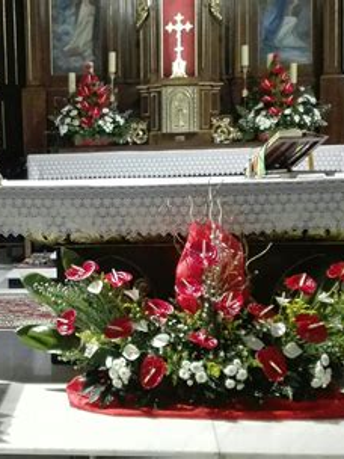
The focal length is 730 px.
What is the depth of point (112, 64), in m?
7.676
